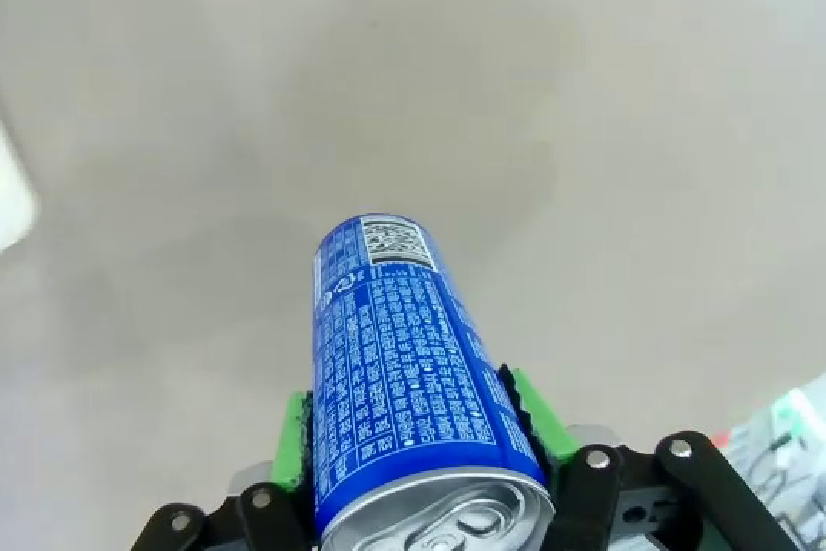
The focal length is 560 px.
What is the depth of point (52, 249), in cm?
25.6
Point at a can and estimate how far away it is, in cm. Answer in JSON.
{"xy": [430, 488], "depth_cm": 10.1}
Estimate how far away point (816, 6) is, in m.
0.225
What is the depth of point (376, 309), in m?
0.160
